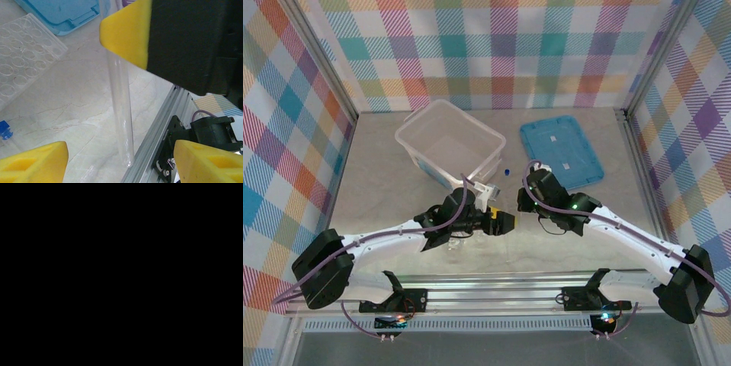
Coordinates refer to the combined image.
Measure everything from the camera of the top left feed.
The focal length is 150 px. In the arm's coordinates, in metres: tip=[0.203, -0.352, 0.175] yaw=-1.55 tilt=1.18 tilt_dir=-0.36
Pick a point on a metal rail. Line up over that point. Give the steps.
Metal rail: pixel (151, 144)
Going straight down, the gripper lands at: (40, 169)
Offset right in the picture ≈ 0.235 m
Offset up in the picture ≈ 0.066 m
Picture right, in the arm's axes = (cos(yaw), sin(yaw)) = (cos(-1.55), sin(-1.55)) = (0.021, -1.000)
Picture up, in the arm's axes = (-sin(yaw), cos(yaw)) = (1.000, 0.021)
Move = offset right × picture right + offset up × picture up = 0.235 × (0.021, -1.000) + 0.066 × (1.000, 0.021) = (0.071, -0.234) m
Target = tip + move = (0.203, -0.352) + (0.071, -0.234) = (0.274, -0.586) m
Length of the move = √(0.071² + (-0.234)²) = 0.245 m
Lined up before the move (within 0.02 m)? 0.245 ≥ 0.02, so no
